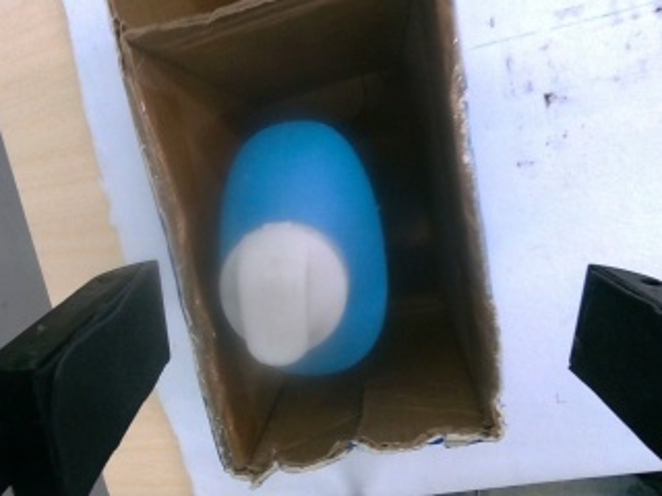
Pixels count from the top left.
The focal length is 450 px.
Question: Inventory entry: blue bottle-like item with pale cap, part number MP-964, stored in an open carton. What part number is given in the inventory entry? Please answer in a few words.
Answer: Part number MP-964.

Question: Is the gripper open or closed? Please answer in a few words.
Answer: The gripper is open.

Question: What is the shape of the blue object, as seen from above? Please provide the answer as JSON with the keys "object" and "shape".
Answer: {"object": "blue object", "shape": "rounded oval"}

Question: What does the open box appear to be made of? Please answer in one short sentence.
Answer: The open box appears to be made of brown cardboard.

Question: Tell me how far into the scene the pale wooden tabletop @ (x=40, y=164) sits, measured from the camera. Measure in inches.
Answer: 13.0 inches.

